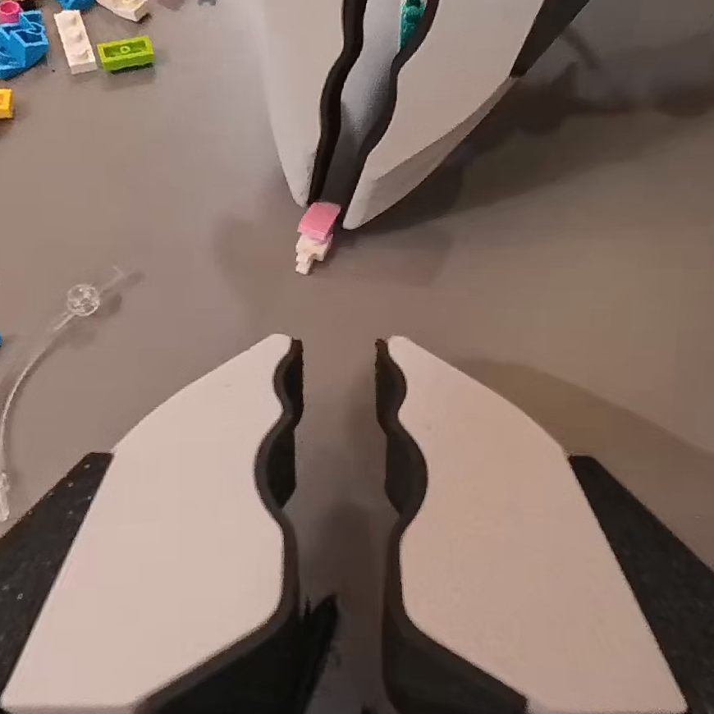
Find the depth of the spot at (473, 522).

0.083 metres

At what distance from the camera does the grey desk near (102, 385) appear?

0.163 metres

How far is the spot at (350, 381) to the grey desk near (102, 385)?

0.062 metres

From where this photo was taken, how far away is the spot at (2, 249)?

0.178 metres

